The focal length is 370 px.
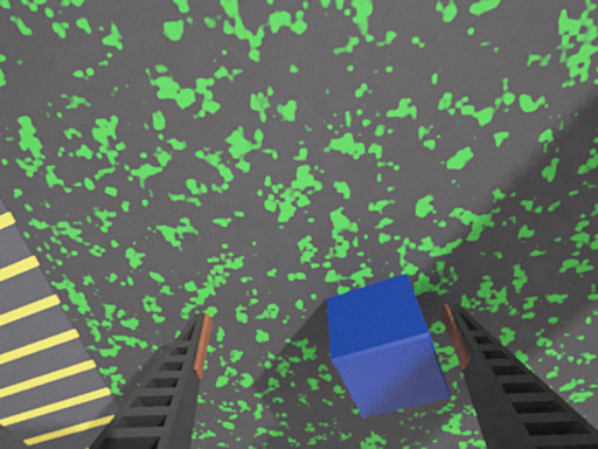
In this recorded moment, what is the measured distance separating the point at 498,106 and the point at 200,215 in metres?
0.120

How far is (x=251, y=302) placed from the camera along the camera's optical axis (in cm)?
17.7

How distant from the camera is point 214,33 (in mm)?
123

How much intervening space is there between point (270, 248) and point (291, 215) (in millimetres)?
19

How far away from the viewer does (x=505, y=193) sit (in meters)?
0.147

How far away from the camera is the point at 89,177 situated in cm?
14.8

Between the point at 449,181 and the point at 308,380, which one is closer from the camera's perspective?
the point at 449,181

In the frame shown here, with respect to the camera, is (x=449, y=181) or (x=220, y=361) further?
(x=220, y=361)

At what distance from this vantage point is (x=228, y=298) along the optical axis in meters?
0.176

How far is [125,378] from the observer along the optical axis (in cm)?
20.5

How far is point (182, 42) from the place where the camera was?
0.407 feet

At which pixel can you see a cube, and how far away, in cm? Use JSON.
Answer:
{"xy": [384, 347], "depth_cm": 13.7}

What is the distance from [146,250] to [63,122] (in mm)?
59

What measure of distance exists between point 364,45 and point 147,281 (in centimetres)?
13.4

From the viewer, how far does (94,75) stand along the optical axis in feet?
0.426

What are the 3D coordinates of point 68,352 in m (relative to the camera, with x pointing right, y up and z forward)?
(-0.123, -0.068, 0.199)

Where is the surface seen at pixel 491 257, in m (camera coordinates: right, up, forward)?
(0.083, -0.014, 0.162)

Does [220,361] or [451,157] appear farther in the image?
[220,361]
